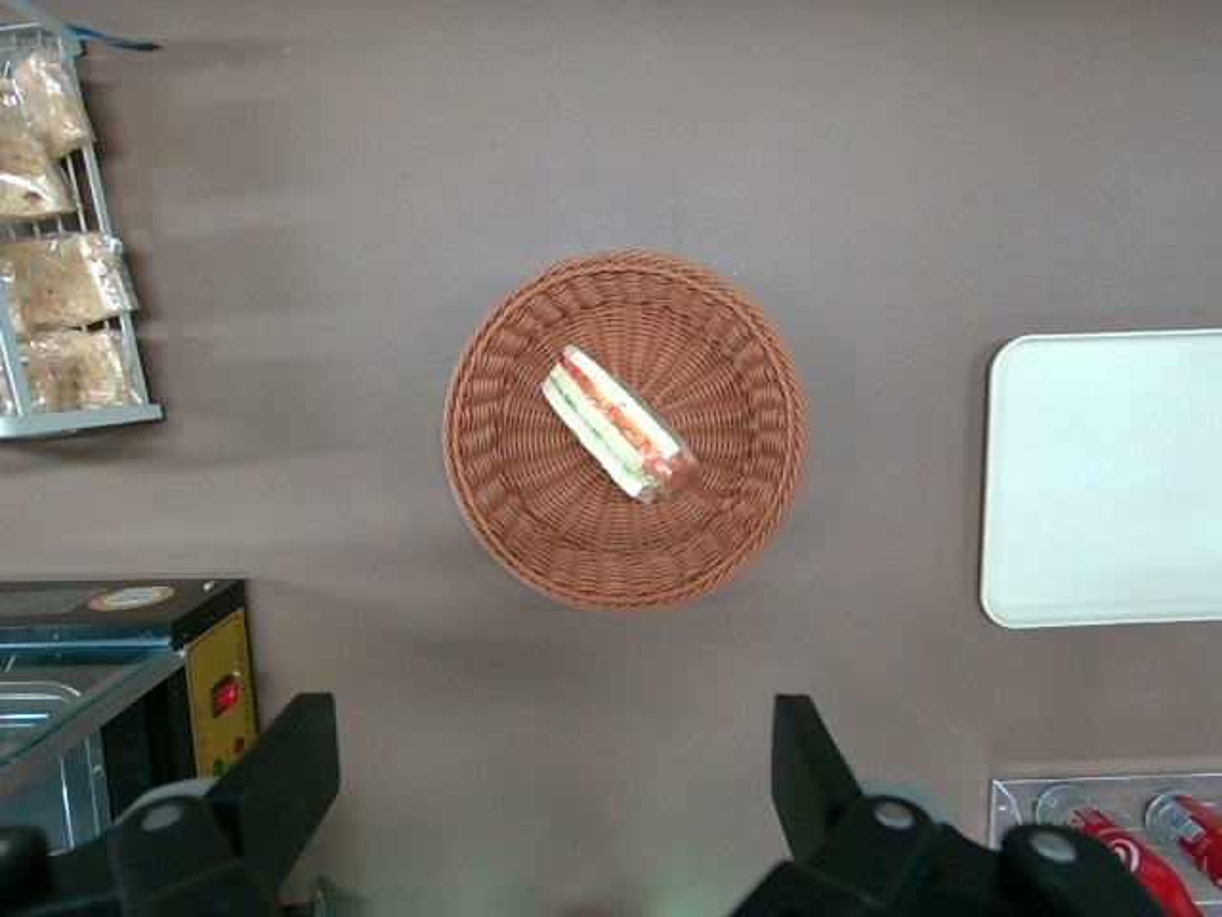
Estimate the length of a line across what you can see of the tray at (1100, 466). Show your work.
Real size ≈ 25.9 cm
Endpoints: (1100, 333), (1100, 623)
Size in pixels = 623 - 333 = 290 px
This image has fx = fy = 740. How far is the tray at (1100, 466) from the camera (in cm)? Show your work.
Distance = focal length · real size / size in pixels = 740 · 25.9 / 290 = 66.1 cm
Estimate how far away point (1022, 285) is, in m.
0.623
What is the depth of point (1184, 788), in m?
0.693
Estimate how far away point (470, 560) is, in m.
0.650
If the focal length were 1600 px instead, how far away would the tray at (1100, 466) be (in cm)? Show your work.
Distance = focal length · real size / size in pixels = 1600 · 25.9 / 290 = 142.9 cm
